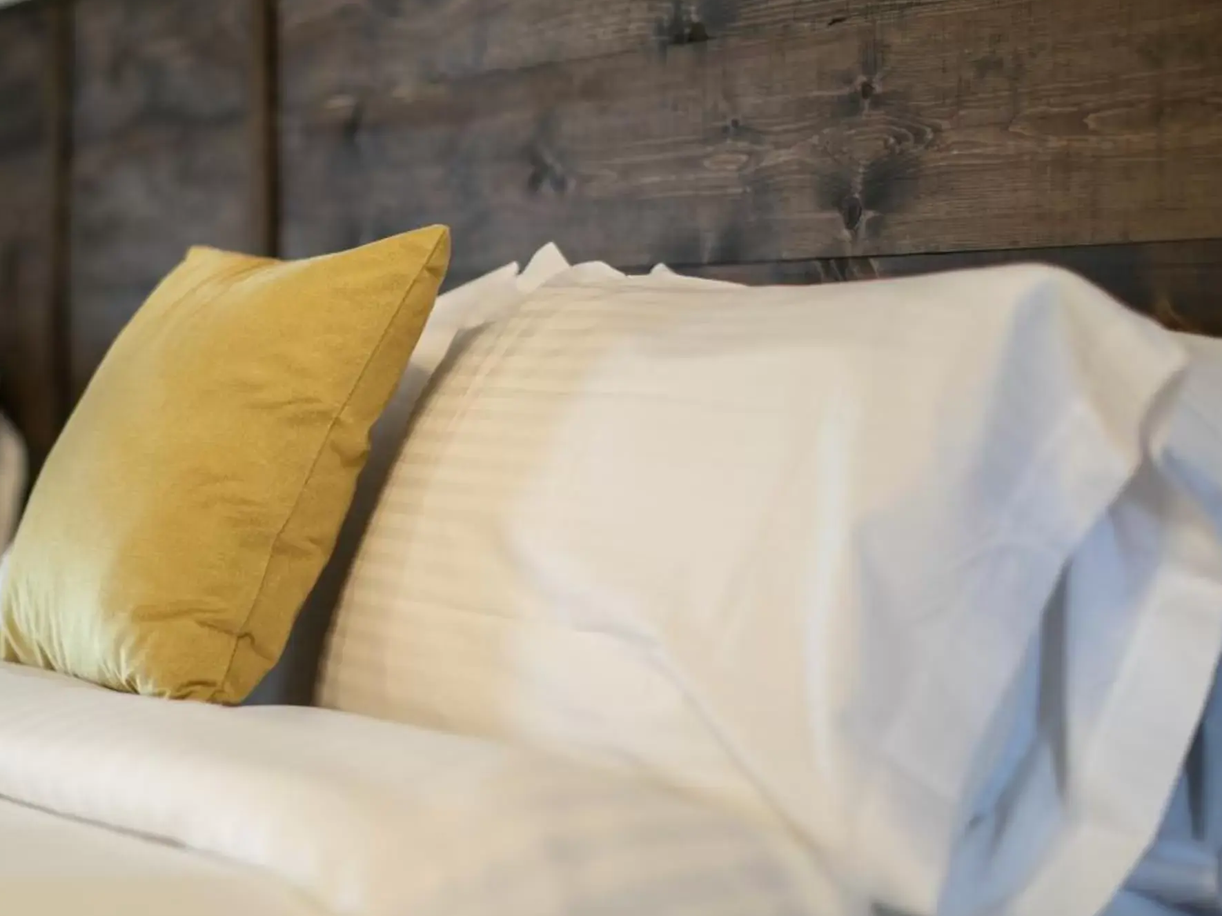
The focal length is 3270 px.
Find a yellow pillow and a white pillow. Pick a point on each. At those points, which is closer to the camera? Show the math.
Yellow pillow: at (212, 466), depth ≈ 238.1 cm
White pillow: at (819, 570), depth ≈ 206.7 cm
Compare the depths: 206.7 < 238.1
Answer: white pillow
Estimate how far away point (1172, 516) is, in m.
2.095
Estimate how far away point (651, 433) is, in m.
2.220
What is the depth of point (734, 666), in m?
2.094
